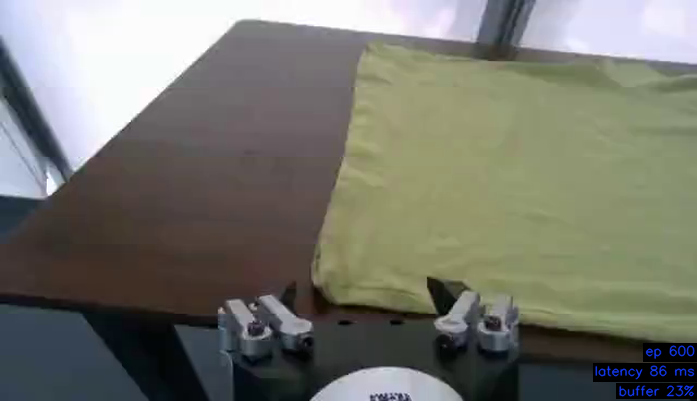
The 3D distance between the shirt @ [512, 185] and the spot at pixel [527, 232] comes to 0.07 m.
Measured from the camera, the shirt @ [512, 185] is 0.36 m away.
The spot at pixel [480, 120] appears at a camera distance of 0.46 m.
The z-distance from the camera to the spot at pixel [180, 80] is 0.49 m.
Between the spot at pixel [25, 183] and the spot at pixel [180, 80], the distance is 1.03 m.
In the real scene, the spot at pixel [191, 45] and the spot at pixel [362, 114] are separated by 0.60 m, point to point.
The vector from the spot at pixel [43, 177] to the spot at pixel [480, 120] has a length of 1.29 m.
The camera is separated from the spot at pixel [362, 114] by 0.45 m.
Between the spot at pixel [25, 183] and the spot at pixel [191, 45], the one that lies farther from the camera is the spot at pixel [25, 183].
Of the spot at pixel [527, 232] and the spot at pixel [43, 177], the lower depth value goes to the spot at pixel [527, 232].
